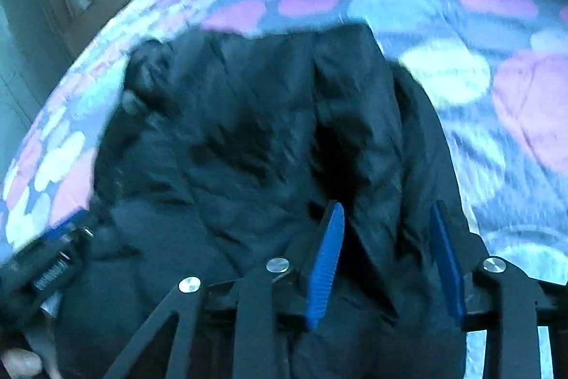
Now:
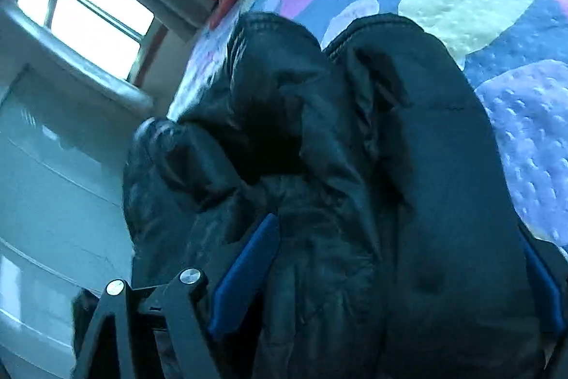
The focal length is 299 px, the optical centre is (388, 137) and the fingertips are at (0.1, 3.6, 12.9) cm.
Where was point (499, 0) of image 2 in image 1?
[462, 87]
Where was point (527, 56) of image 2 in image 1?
[469, 121]
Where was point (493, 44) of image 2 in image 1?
[451, 108]
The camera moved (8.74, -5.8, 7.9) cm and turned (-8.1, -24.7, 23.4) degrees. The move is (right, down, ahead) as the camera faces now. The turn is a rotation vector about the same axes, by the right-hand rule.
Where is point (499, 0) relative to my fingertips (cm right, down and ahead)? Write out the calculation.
In image 1: (462, 87)
Lens distortion: too large to triangulate
Depth ≈ 14.3 cm
Right of the camera ≈ 6.0 cm
Down from the camera ≈ -7.4 cm
From the fingertips = (right, down, depth) − fingertips = (6.0, -7.4, 14.3) − (0.1, 3.6, 12.9) = (5.9, -11.0, 1.4) cm
Is that point where the fingertips would close? no
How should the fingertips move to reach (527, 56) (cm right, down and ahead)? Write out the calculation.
In image 1: (469, 121)
Lens distortion: too large to triangulate
Depth ≈ 12.0 cm
Right of the camera ≈ 6.2 cm
Down from the camera ≈ -3.6 cm
From the fingertips = (right, down, depth) − fingertips = (6.2, -3.6, 12.0) − (0.1, 3.6, 12.9) = (6.1, -7.2, -0.9) cm
Is that point where the fingertips would close? no
